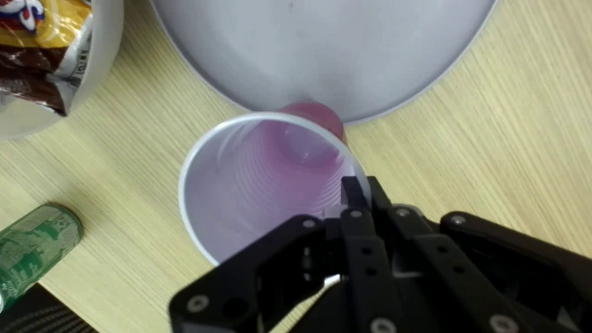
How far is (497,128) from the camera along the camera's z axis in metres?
0.286

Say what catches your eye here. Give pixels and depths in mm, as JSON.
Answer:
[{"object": "grey plate", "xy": [323, 51], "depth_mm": 274}]

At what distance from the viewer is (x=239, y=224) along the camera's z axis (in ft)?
0.618

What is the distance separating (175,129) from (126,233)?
0.463 feet

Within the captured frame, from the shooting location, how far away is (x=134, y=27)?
0.933 ft

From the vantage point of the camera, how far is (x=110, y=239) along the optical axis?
37.6cm

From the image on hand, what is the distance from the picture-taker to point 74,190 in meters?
0.354

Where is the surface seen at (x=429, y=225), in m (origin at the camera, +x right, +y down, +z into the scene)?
(0.049, 0.022, 0.127)

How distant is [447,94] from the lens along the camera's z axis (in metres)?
0.279

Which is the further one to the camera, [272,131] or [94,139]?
[94,139]

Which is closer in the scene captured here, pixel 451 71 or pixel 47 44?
pixel 47 44

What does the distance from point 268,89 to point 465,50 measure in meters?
0.157

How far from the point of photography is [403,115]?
28.9cm

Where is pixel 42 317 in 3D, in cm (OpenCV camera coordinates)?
(-41.5, 24.5, 55.1)

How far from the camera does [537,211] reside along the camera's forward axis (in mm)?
311

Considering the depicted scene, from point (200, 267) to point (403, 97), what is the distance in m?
0.277

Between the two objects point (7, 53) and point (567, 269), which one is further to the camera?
point (7, 53)

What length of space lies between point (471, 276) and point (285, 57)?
0.232 m
